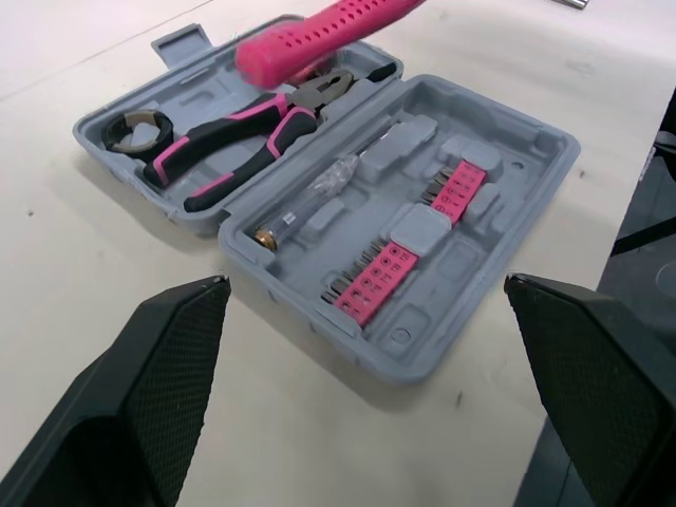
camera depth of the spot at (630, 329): 6.6 centimetres.
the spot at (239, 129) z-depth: 25.5 centimetres.
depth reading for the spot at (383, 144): 25.0 centimetres.
